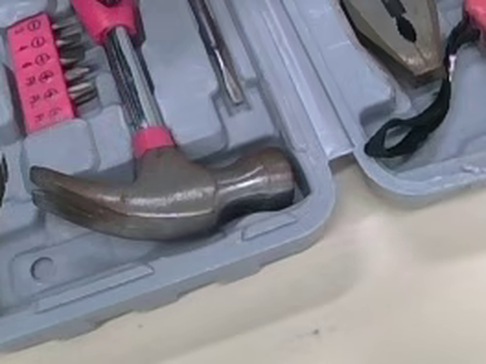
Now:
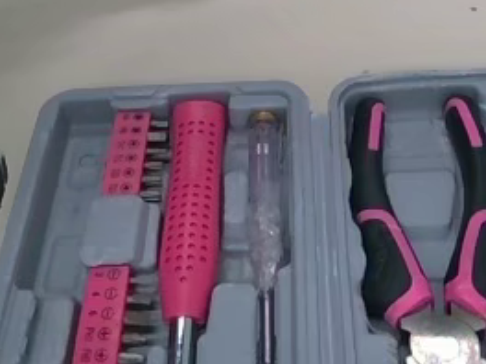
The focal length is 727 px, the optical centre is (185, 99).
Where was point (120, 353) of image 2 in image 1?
[69, 88]
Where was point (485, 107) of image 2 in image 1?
out of view
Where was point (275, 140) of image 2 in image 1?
out of view
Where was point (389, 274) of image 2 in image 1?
out of view
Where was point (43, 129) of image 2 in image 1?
out of view
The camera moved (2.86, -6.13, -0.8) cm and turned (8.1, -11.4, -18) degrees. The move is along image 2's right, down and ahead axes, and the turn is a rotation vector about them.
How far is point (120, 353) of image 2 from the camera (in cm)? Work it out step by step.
Match in image 1: (69, 88)
Lens distortion: small
Corrected for the turn = (69, 88) rotated by (-8.1, 11.4, 18) degrees = (205, 177)
Shift in y = 177 - 353 = -176 px
Pixels from centre = 177 - 99 = 78 px
Depth = (focal length · move down - pixels from centre · move ahead) / shift = (727 · (-6.13) - 78 · (-0.8)) / (-176) = (-4456.51 - (-62.4)) / (-176) = -4394.11 / (-176) = 25.0 cm
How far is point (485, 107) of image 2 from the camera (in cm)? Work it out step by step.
Match in image 1: out of view, so can't triangulate
Depth ≈ 29.2 cm
